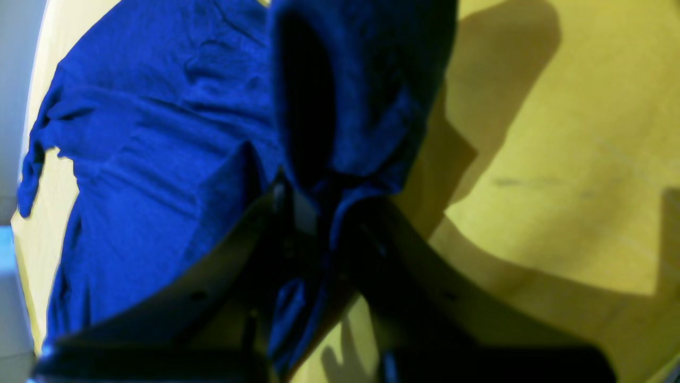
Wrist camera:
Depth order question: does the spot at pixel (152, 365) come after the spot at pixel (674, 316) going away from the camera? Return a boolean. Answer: False
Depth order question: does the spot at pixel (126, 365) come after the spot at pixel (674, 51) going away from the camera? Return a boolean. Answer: False
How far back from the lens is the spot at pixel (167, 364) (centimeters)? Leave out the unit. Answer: 3.7
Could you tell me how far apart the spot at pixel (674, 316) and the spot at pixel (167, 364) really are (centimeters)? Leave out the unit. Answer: 12.3
